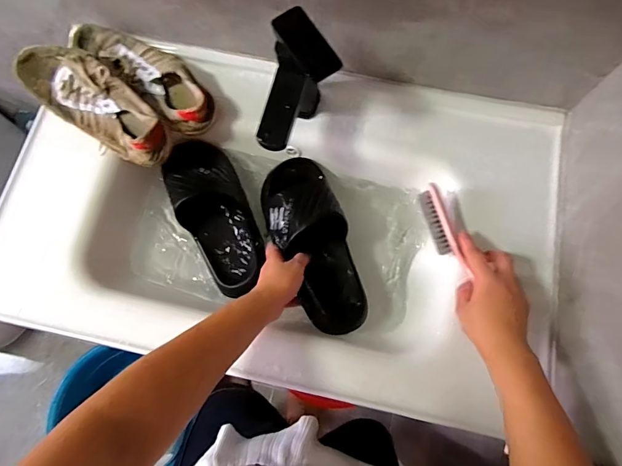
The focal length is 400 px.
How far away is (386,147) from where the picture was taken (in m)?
0.626

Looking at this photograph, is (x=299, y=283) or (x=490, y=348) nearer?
(x=490, y=348)

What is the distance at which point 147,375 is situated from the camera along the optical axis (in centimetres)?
35.5

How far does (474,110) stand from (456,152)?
68 millimetres

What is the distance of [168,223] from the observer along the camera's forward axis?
26.45 inches

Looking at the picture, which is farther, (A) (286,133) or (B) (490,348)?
(A) (286,133)

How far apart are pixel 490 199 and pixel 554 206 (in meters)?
0.086

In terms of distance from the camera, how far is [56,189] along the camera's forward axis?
0.583 metres

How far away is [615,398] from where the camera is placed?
0.405 m

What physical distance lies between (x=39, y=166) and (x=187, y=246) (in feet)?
0.807

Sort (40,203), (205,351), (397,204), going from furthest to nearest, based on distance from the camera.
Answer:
(397,204)
(40,203)
(205,351)

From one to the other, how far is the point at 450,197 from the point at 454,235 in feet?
0.280

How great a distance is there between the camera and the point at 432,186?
1.840ft

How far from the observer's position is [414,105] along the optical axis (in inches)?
24.03

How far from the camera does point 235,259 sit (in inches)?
24.16

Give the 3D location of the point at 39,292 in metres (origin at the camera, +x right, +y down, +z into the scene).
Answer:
(-0.386, 0.085, 0.560)

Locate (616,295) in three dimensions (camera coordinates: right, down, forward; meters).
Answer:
(0.330, 0.067, 0.441)

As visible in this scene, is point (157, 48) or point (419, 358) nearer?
point (419, 358)

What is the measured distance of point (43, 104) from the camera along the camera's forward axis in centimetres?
61.0

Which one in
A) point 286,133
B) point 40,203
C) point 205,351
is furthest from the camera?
point 40,203

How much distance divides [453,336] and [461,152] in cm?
27.1

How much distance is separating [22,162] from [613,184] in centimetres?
80.4

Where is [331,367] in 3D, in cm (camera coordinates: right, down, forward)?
(2.8, 18.0, 53.4)
